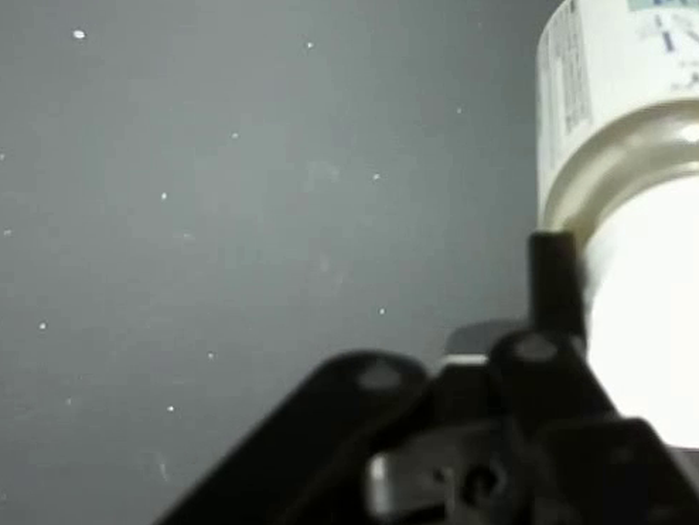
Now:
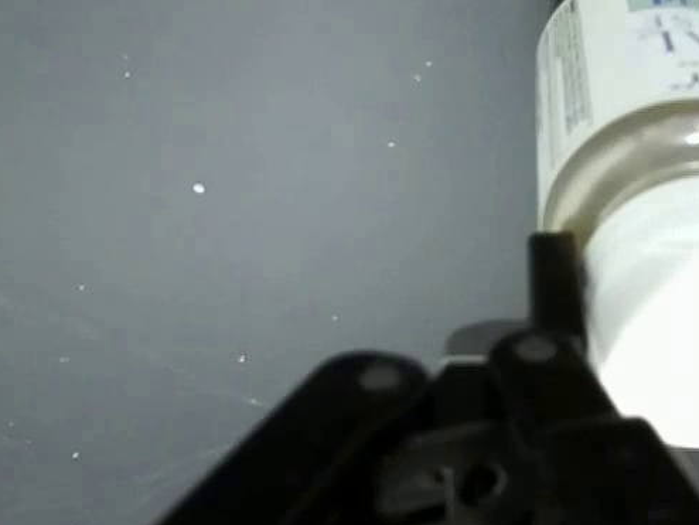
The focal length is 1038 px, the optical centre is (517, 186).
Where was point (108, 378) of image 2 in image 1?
[51, 243]
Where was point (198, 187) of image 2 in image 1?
[79, 35]
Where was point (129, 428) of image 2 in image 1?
[84, 288]
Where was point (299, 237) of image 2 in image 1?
[182, 64]
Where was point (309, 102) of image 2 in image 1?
out of view
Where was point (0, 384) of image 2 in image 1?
out of view
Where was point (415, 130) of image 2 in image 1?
out of view
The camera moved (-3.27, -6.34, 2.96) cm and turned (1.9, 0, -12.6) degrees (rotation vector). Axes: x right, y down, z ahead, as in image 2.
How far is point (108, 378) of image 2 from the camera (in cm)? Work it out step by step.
Same point in image 1: (51, 243)
Lens distortion: small
Corrected for the turn = (51, 243) rotated by (-1.9, 0, 12.6) degrees = (46, 174)
Shift in y = 174 − 378 = -204 px
Pixels from centre = 174 − 186 = -12 px
Depth = (focal length × move down − pixels from centre × move ahead) / shift = (1038 × (-6.34) − (-12) × 2.96) / (-204) = (-6580.92 − (-35.52)) / (-204) = -6545.4 / (-204) = 32.1 cm
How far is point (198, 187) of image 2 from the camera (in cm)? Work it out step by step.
Same point in image 1: (79, 35)
Lens distortion: small
Corrected for the turn = (79, 35) rotated by (-1.9, 0, 12.6) degrees = (121, -21)
Shift in y = -21 − 187 = -208 px
Pixels from centre = -21 − 186 = -207 px
Depth = (focal length × move down − pixels from centre × move ahead) / shift = (1038 × (-6.34) − (-207) × 2.96) / (-208) = (-6580.92 − (-612.72)) / (-208) = -5968.2 / (-208) = 28.7 cm
